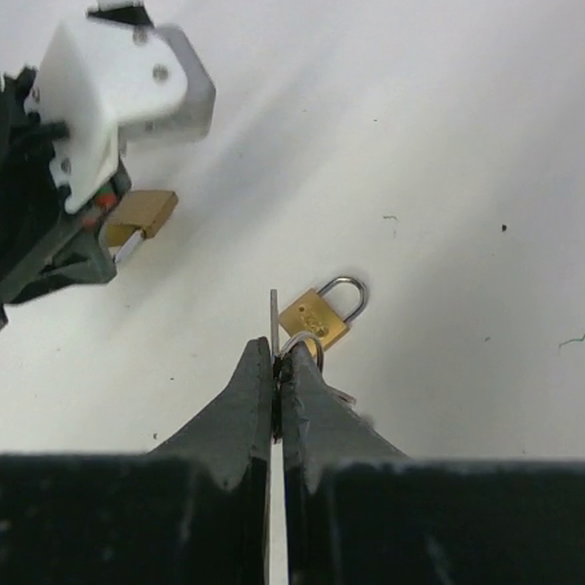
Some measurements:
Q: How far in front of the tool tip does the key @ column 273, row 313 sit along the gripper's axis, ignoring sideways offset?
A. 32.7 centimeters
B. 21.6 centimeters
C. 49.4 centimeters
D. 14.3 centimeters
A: D
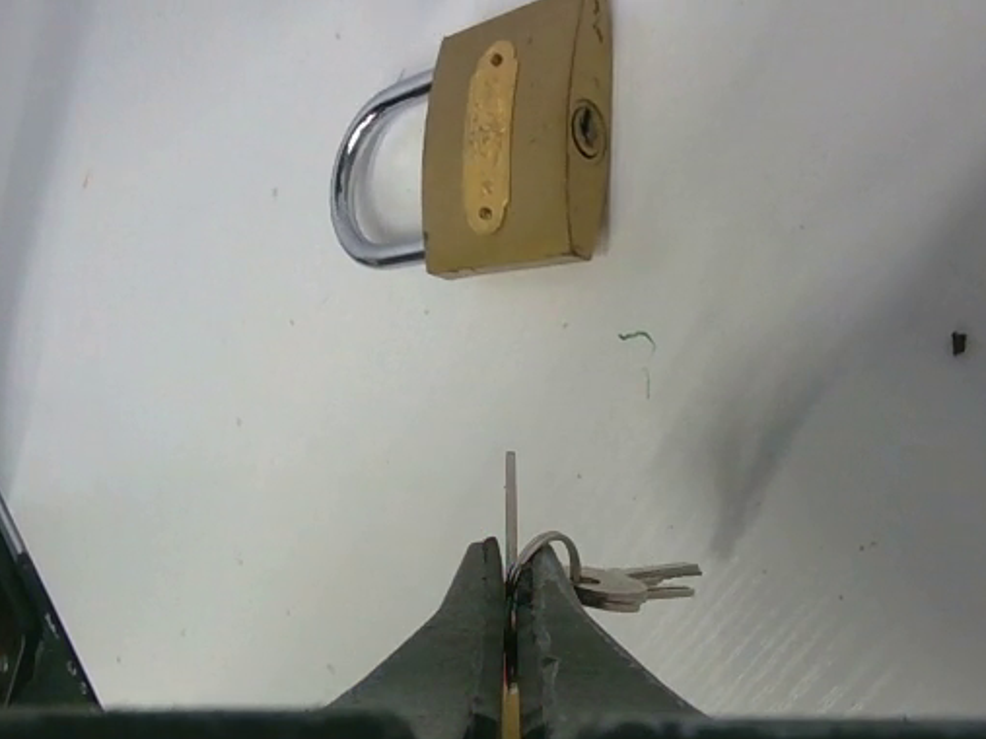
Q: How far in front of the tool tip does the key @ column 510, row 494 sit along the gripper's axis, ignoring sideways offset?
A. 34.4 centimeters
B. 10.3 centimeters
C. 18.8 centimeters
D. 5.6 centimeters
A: D
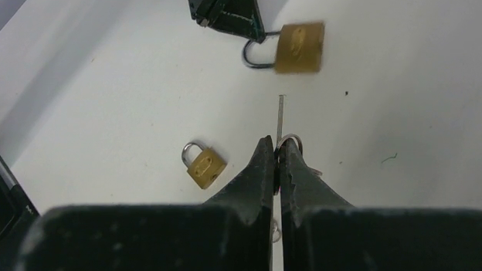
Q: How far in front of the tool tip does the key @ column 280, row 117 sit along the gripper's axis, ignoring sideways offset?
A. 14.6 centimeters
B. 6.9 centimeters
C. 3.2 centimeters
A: A
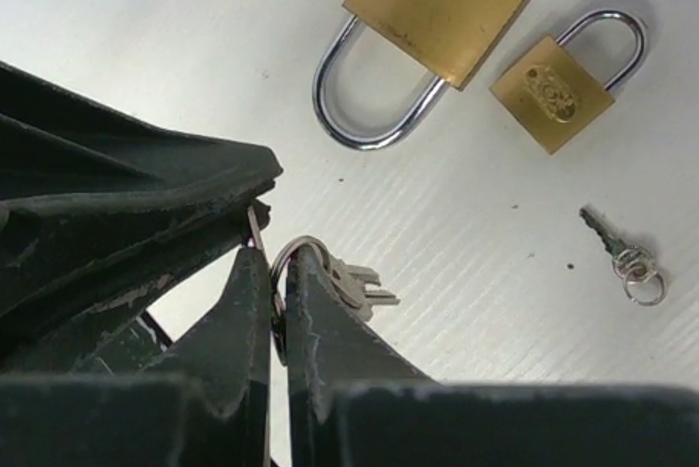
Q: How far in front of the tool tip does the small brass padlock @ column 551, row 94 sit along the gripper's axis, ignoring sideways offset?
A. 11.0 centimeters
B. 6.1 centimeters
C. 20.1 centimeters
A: A
